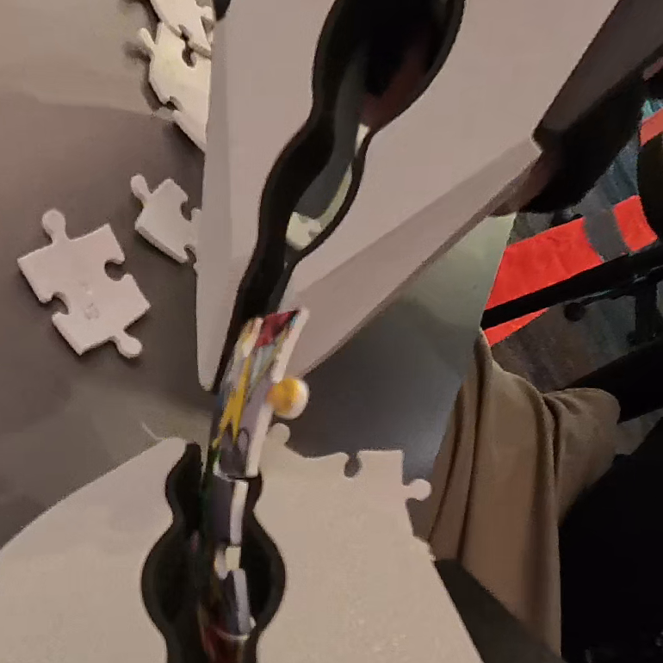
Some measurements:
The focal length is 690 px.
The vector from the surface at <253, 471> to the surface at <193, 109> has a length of 154 millimetres.
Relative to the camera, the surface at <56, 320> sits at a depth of 156 millimetres.
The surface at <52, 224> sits 166 millimetres from the camera.
